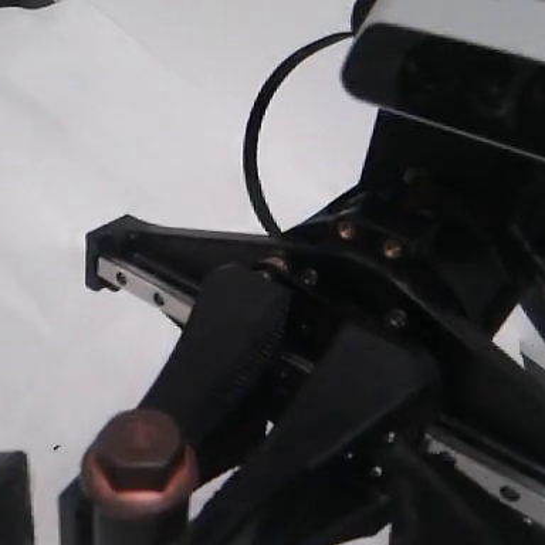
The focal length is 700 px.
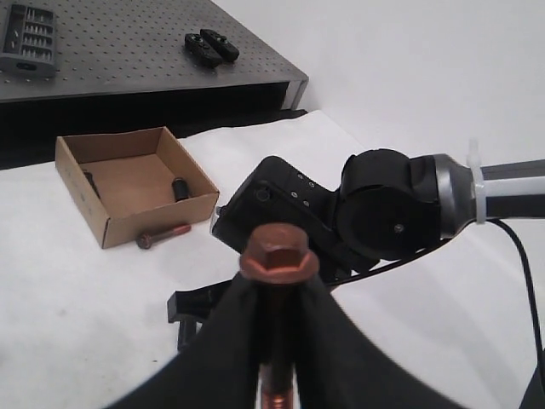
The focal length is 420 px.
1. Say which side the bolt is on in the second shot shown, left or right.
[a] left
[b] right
[a] left
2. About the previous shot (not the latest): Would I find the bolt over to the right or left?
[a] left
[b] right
[a] left
